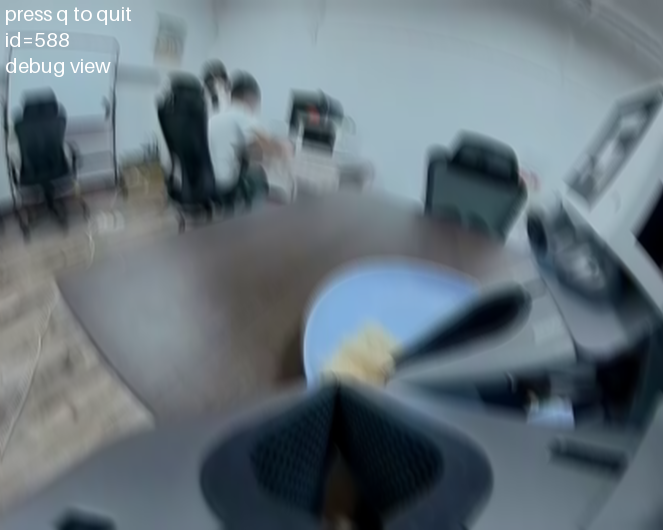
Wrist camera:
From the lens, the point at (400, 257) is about 14.5in away.
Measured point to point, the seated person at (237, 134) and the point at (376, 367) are 71.9in apart.
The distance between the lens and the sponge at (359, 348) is 5.8in.
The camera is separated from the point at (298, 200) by 20.4in.
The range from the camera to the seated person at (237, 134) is 59.4in.
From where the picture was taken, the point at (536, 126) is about 69.5in away.
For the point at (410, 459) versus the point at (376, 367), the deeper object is the point at (376, 367).
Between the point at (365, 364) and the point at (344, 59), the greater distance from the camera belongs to the point at (344, 59).
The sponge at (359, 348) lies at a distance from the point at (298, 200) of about 16.9in.
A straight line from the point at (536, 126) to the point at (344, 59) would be 87.1in long.
